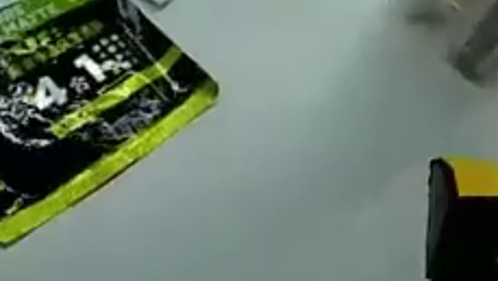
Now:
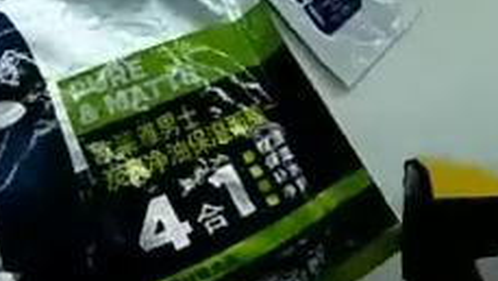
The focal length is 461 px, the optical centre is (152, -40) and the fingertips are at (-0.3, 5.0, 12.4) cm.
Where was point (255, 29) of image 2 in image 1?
out of view
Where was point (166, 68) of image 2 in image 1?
[38, 6]
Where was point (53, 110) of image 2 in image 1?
out of view
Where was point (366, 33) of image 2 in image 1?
out of view
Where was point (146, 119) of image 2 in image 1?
[29, 35]
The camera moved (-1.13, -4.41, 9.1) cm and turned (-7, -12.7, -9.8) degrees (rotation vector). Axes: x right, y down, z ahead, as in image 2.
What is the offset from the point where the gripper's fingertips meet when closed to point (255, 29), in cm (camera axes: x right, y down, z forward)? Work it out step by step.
Match in image 1: out of view, so can't triangulate
Depth ~ 15.4 cm
Right of the camera = (x - centre x) * depth / focal length = (255 - 152) * 15.4 / 461 = 3.4 cm
Down from the camera = (y - centre y) * depth / focal length = (29 - (-40)) * 15.4 / 461 = 2.3 cm
From the fingertips = (right, down, depth) - fingertips = (3.4, 2.3, 15.4) - (-0.3, 5.0, 12.4) = (3.7, -2.7, 3.0) cm
Between the fingers? no
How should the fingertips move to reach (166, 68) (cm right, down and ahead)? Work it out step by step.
Match in image 1: (38, 6)
Lens distortion: small
With the camera's turn undone = (38, 6) rotated by (7, 12.7, 9.8) degrees = (141, -62)
Disparity in y = -62 - 68 = -130 px
Pixels from centre = -62 - (-40) = -22 px
Depth = (focal length * move down - pixels from centre * move ahead) / disparity = (461 * (-4.41) - (-22) * 9.1) / (-130) = (-2033.01 - (-200.2)) / (-130) = -1832.81 / (-130) = 14.1 cm
Right of the camera = (x - centre x) * depth / focal length = (166 - 152) * 14.1 / 461 = 0.4 cm
Down from the camera = (y - centre y) * depth / focal length = (68 - (-40)) * 14.1 / 461 = 3.3 cm
From the fingertips = (right, down, depth) - fingertips = (0.4, 3.3, 14.1) - (-0.3, 5.0, 12.4) = (0.7, -1.7, 1.7) cm
Between the fingers? no
